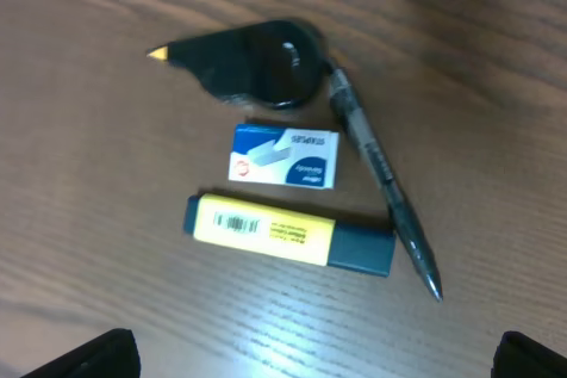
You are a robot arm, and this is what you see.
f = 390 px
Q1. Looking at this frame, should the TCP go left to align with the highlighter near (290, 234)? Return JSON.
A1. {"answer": true}

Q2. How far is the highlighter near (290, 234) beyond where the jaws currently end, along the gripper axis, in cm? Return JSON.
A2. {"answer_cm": 10.9}

